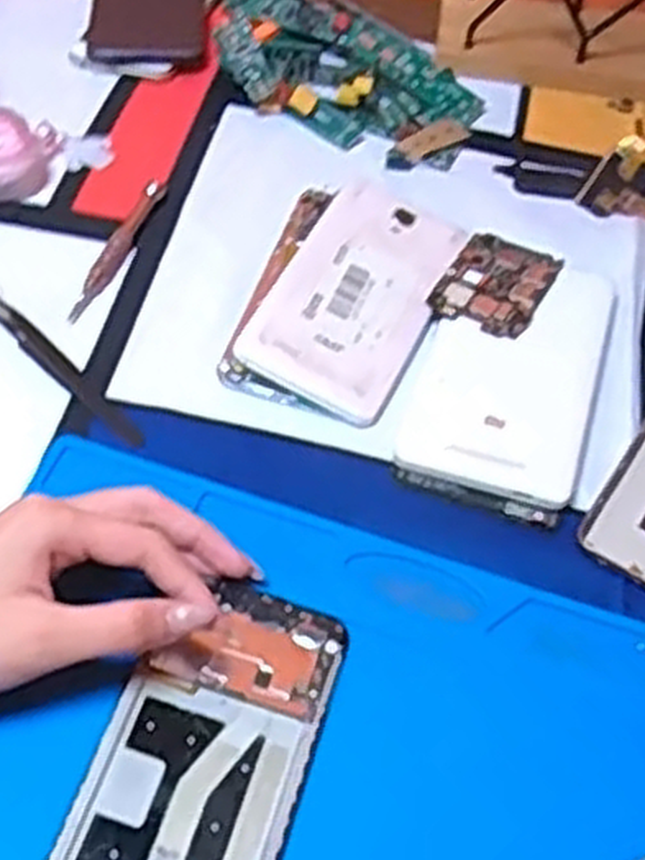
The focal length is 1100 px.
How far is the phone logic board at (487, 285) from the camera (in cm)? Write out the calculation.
Edges: (428, 302), (563, 263)
Real size parallel to the image plane ≈ 6.9 cm
Size in the image = √((563 − 428)² + (302 − 263)²) = 141 px
Distance from the camera = focal length × real size ÷ size in the image = 1100 × 6.9 ÷ 141 = 53.8 cm
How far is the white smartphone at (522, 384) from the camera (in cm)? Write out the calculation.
Edges: (567, 266), (503, 499)
Real size parallel to the image plane ≈ 11.1 cm
Size in the image = √((567 − 503)² + (499 − 266)²) = 242 px
Distance from the camera = focal length × real size ÷ size in the image = 1100 × 11.1 ÷ 242 = 50.5 cm
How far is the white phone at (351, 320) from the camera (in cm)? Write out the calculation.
Edges: (400, 202), (298, 397)
Real size parallel to the image plane ≈ 10.6 cm
Size in the image = √((400 − 298)² + (397 − 202)²) = 220 px
Distance from the camera = focal length × real size ÷ size in the image = 1100 × 10.6 ÷ 220 = 53.0 cm
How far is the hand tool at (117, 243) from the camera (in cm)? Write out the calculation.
Edges: (159, 181), (72, 322)
Real size parallel to the image plane ≈ 8.3 cm
Size in the image = √((159 − 72)² + (322 − 181)²) = 166 px
Distance from the camera = focal length × real size ÷ size in the image = 1100 × 8.3 ÷ 166 = 55.0 cm
